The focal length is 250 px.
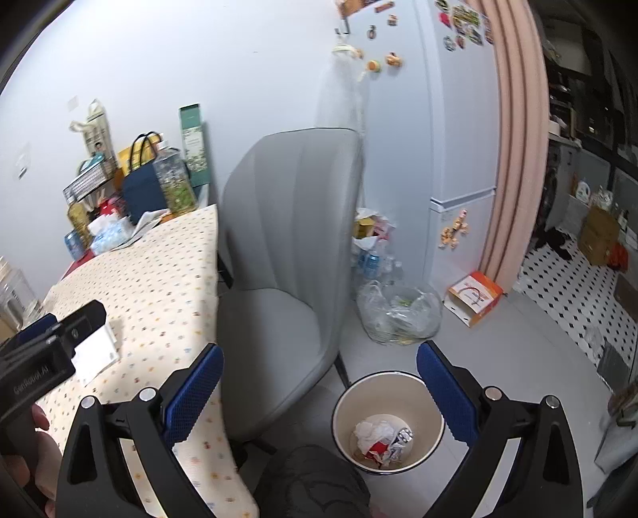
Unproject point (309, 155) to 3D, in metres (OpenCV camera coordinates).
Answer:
(-0.023, -0.274, 0.526)

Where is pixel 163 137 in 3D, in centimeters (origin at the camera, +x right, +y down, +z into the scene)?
(-66.9, -58.4, 77.5)

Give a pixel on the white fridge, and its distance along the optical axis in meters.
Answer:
(459, 159), 0.712 meters

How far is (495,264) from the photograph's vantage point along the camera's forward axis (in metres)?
1.053

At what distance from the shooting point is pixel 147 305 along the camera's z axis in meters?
0.314

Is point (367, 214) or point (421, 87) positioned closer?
point (421, 87)

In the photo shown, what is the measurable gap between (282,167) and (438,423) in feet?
2.368

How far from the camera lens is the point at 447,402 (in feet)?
0.243

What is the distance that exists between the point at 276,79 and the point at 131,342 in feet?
3.608

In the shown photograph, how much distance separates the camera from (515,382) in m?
0.728

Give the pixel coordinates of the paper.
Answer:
[96,355]

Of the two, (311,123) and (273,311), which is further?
(311,123)

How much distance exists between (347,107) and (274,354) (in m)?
1.067

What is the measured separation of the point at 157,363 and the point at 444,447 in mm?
917

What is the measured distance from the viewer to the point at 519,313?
0.995 meters

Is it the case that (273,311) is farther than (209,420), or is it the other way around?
(273,311)

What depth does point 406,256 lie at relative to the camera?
1107 millimetres

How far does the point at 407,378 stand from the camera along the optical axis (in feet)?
1.644

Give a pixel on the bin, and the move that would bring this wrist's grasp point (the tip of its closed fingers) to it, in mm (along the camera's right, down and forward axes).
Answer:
(347,407), offset (67, 280, 387)

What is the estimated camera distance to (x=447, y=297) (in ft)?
3.721
